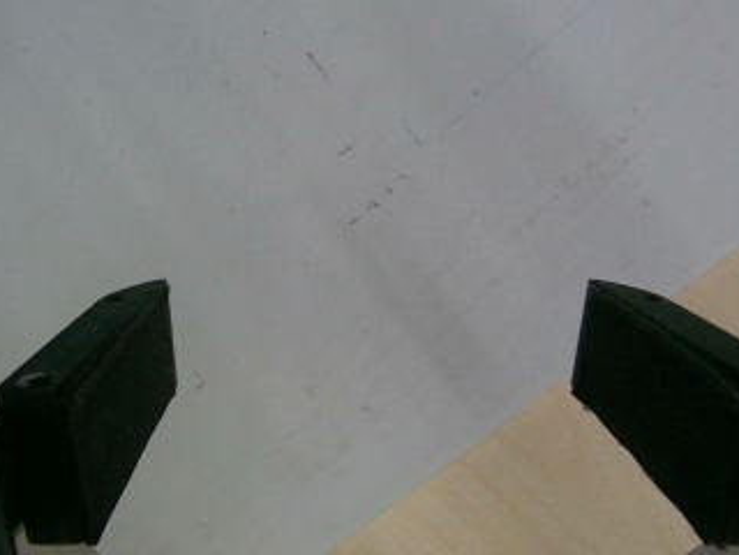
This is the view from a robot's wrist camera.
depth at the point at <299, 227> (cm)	22.9
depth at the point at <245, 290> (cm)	23.1
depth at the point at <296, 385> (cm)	23.5
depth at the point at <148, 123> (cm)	22.5
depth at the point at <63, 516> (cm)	6.2
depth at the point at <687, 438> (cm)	7.2
